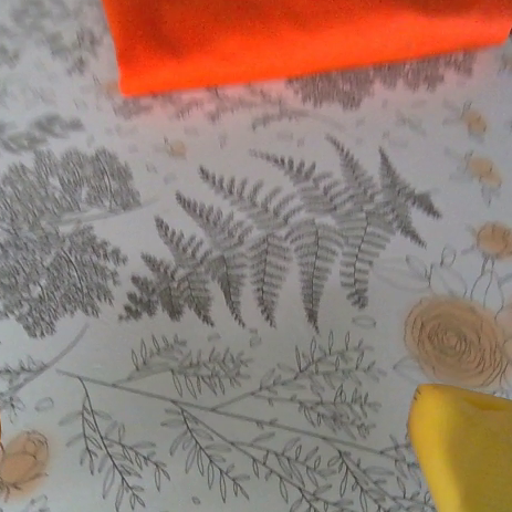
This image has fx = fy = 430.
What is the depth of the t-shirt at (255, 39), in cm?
25.1
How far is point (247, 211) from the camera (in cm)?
21.1
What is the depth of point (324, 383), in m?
0.168
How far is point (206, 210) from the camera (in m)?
0.213
